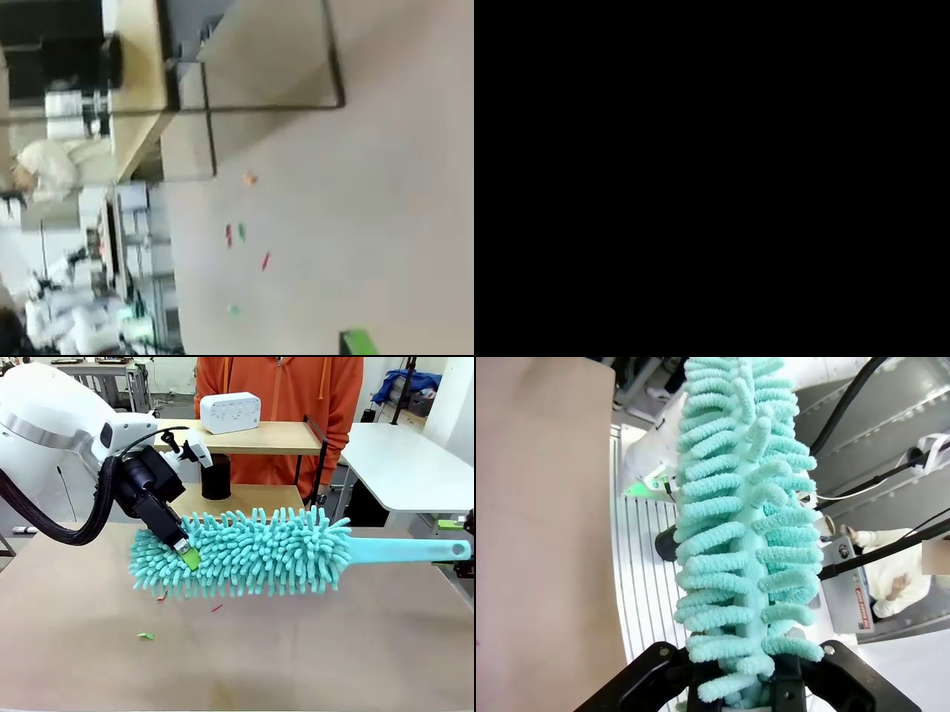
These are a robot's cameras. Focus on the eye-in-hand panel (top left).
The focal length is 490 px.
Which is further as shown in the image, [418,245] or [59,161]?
[59,161]

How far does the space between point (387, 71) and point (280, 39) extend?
0.194 metres

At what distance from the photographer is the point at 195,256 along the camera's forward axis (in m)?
0.949

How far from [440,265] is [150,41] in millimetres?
292

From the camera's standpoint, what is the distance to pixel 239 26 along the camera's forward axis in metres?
0.645

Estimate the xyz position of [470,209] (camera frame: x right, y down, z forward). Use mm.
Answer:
(152, 19, 294)

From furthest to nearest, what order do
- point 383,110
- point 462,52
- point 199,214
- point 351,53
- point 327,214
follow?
1. point 199,214
2. point 327,214
3. point 351,53
4. point 383,110
5. point 462,52

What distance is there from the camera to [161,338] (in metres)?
2.267

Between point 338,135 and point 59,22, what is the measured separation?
219.73 inches

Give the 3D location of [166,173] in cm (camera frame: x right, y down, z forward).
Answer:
(-16.5, -1.0, 115.4)

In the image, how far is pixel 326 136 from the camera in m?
0.460

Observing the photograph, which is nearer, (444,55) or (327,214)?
(444,55)

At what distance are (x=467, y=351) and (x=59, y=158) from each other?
2240mm

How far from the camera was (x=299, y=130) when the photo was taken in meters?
0.511

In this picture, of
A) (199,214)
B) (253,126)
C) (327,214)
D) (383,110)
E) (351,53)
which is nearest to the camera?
(383,110)

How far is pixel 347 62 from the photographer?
41.5 centimetres

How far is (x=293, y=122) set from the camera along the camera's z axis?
523 mm

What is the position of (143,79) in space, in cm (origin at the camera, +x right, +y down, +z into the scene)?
(-8.6, -9.3, 44.9)

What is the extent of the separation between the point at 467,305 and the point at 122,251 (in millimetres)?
2149

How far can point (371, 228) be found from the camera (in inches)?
15.83

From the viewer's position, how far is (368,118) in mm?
394

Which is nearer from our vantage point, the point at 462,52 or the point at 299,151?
the point at 462,52

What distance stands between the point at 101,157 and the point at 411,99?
7.019 ft
